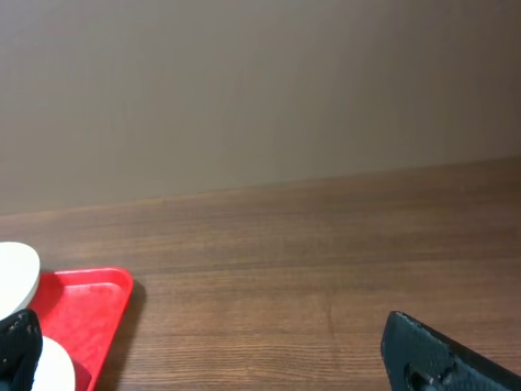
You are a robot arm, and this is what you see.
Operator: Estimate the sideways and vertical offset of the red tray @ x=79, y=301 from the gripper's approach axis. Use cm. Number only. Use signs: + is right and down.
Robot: [-15.4, 20.9]
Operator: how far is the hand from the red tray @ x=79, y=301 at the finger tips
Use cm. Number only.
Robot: 36.0
